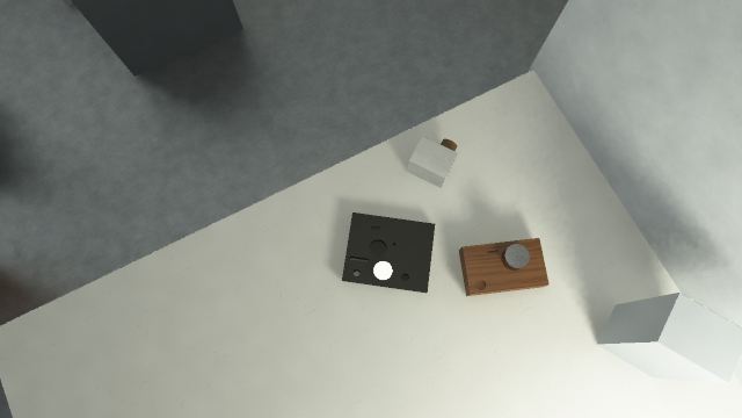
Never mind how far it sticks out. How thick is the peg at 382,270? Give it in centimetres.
4
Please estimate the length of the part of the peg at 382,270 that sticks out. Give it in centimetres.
1
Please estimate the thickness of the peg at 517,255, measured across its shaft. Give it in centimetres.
5
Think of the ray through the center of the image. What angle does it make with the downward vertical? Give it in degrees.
15
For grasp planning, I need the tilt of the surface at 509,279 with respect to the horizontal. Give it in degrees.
0
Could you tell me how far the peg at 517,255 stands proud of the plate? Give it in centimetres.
3
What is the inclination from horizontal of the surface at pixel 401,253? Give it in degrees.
0
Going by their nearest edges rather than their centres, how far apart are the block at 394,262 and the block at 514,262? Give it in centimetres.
6
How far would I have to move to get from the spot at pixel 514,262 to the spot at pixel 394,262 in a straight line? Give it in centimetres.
25
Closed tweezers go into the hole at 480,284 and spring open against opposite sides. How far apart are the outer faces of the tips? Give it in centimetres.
2
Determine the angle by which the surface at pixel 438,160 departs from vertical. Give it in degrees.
90
